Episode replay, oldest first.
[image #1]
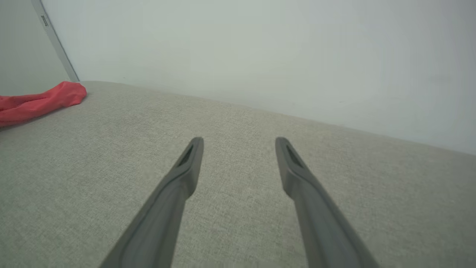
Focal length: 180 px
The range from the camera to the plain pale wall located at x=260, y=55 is 45 centimeters.
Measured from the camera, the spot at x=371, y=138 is 28 centimeters away.
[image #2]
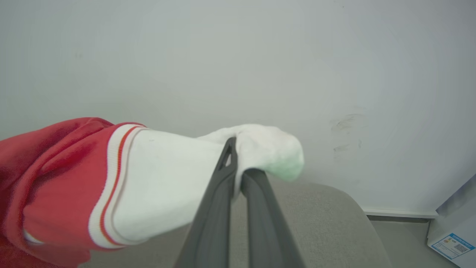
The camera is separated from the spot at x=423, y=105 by 47 centimeters.
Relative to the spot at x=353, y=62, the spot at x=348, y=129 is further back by 9 centimeters.
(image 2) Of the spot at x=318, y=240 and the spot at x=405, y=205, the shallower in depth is the spot at x=318, y=240.
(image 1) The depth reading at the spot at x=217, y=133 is 28 centimeters.
